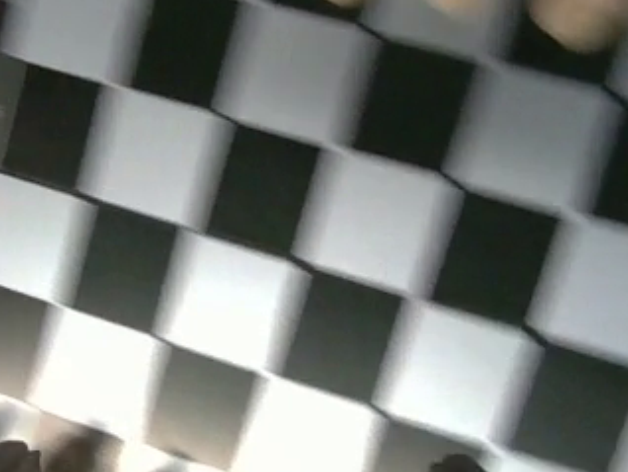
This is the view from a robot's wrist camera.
### How far off is the surface at (107,202) from whoever took this picture? Give it in inches.
Approx. 8.4 inches

### How far off is the surface at (522,220) from whoever took this picture? Give it in inches.
Approx. 8.1 inches

### How far off is the surface at (546,362) from whoever took this picture? Give it in inches.
Approx. 8.2 inches

### How far off is the surface at (137,220) from whoever took this picture? Give it in inches.
Approx. 8.3 inches

### How far off is the surface at (540,305) from whoever took this picture? Give it in inches.
Approx. 8.1 inches

### How far off is the surface at (255,174) from whoever took this picture? Give it in inches.
Approx. 8.2 inches

### What's the distance to the surface at (413,267) from the camera position? Give it in inches.
Approx. 8.2 inches

### Distance between the surface at (540,305) and the surface at (413,267) please
Give it in inches.
Approx. 1.3 inches

